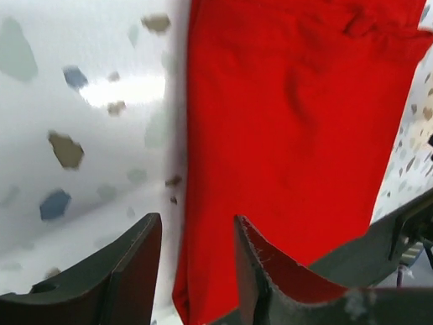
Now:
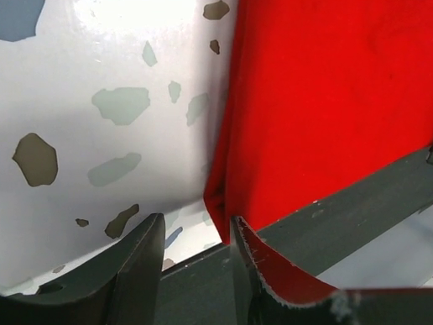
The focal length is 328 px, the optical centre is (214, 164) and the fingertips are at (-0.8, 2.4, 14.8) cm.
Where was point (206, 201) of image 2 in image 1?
[174, 300]
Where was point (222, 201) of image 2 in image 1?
[186, 299]
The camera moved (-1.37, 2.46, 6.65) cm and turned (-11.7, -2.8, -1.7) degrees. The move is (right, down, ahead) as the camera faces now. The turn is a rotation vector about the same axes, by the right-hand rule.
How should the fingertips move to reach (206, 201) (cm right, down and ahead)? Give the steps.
Match in image 1: (174, 300)
Lens distortion: small, but the point shifts too little to triangulate reliably
Estimated depth ≈ 15.9 cm
Right of the camera = (x - centre x) · depth / focal length = (206 - 214) · 15.9 / 328 = -0.4 cm
Down from the camera = (y - centre y) · depth / focal length = (201 - 164) · 15.9 / 328 = 1.8 cm
Offset = (right, down, depth) - fingertips = (-0.4, 1.8, 15.9) - (-0.8, 2.4, 14.8) = (0.4, -0.6, 1.1) cm
Between the fingers? maybe
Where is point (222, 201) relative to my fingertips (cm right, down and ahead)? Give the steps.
Match in image 1: (186, 299)
Lens distortion: small
Corrected for the turn = (186, 299) rotated by (11.7, 2.8, 1.7) degrees = (201, 225)
Disparity in y = 225 - 201 = 24 px
Pixels from centre = 225 - 164 = 61 px
Depth = (focal length · move down - pixels from centre · move ahead) / disparity = (328 · 2.46 - 61 · 6.65) / 24 = (806.88 - 405.65) / 24 = 401.23 / 24 = 16.7 cm
Right of the camera = (x - centre x) · depth / focal length = (222 - 214) · 16.7 / 328 = 0.4 cm
Down from the camera = (y - centre y) · depth / focal length = (201 - 164) · 16.7 / 328 = 1.9 cm
Offset = (right, down, depth) - fingertips = (0.4, 1.9, 16.7) - (-0.8, 2.4, 14.8) = (1.2, -0.5, 1.9) cm
Between the fingers? no
